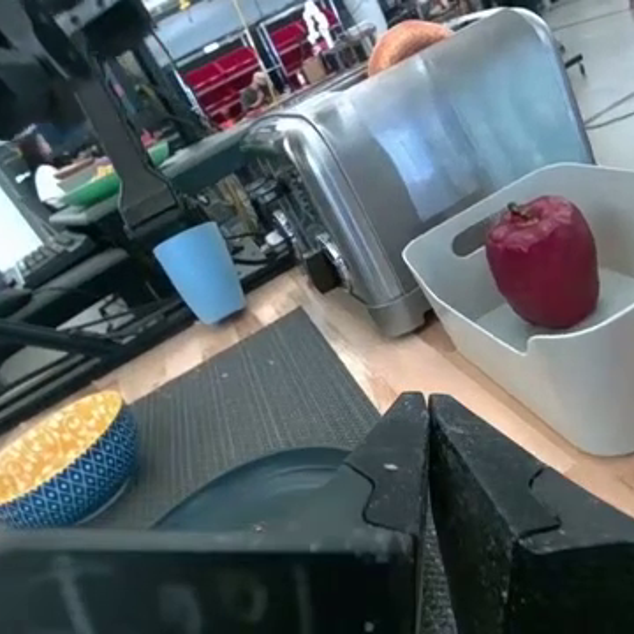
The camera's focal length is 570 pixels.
1. Would the light blue cup located at x=192, y=254 be too wide to fit between fingers spread 10 cm apart? Answer yes or no.
no
2. The white bin located at x=615, y=377 is fixed in place. Closer to the camera or farther from it: which way does the light blue cup located at x=192, y=254 have to go to reach it?
closer
3. Consider the dark round plate located at x=254, y=495. Is the white bin located at x=615, y=377 to its right or its left in the image?
right
